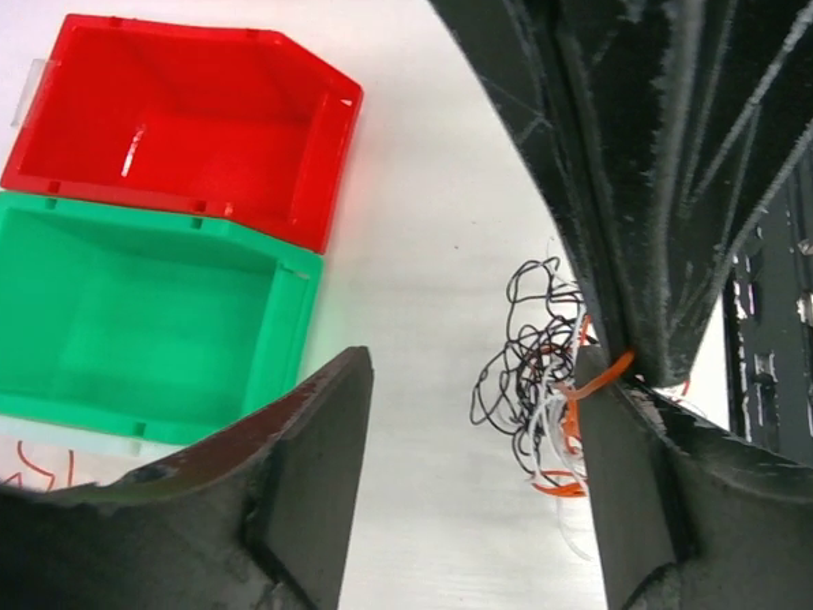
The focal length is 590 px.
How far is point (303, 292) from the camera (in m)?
0.356
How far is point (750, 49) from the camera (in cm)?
7.7
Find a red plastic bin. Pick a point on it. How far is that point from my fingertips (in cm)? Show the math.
Where the fingertips would meet: pixel (472, 358), depth ≈ 14.9 cm
Red plastic bin: pixel (191, 119), depth ≈ 42.6 cm
Ahead = object depth - fingertip depth = 42.6 - 14.9 = 27.7 cm
Right of the fingertips ≈ -20.8 cm
Down from the fingertips ≈ -13.8 cm
Total distance = √(ahead² + right² + down²) = √(27.7² + (-20.8)² + (-13.8)²) = 37.3 cm
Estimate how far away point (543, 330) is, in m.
0.376
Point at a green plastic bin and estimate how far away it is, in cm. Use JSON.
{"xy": [127, 329], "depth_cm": 38.9}
